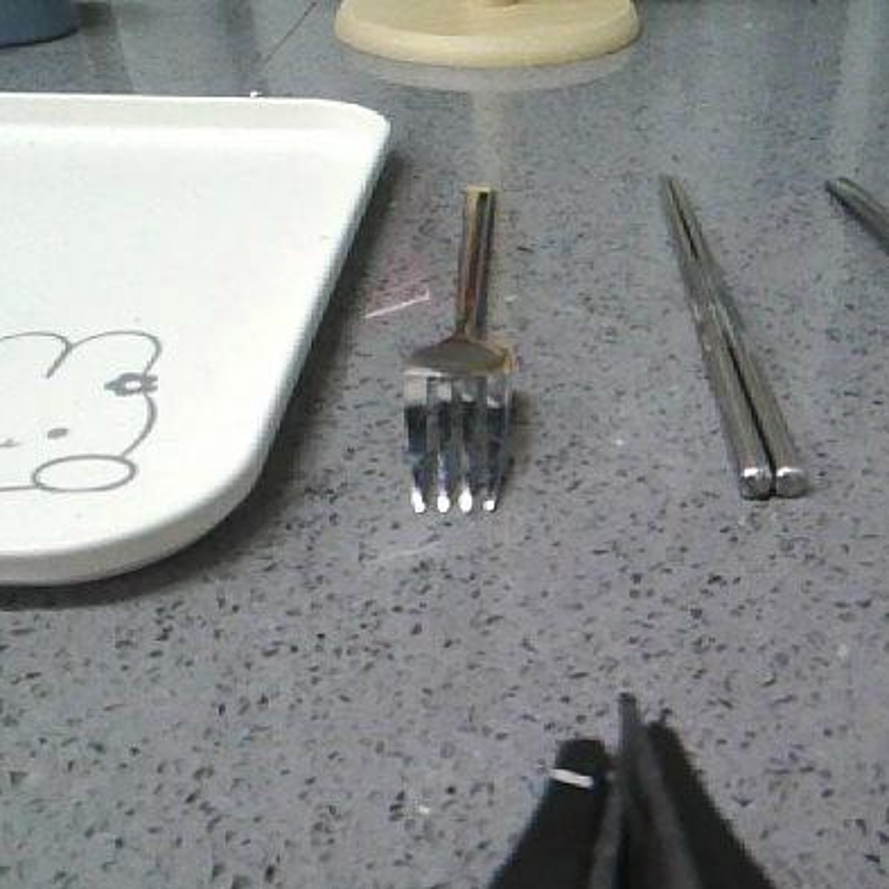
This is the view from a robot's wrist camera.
[INFO] in-plane offset from the tool axis to the fork at (459, 377) (mm; positive means right and up): (-35, 16)
[INFO] wrist-cam fingertip alignment to the tray at (118, 265) (mm; positive means right and up): (-143, 26)
[INFO] forward gap from fingertips along the tool axis to the tray at (118, 265) (mm): 224
[INFO] lens-to-fork at (459, 377) distance (mm): 235
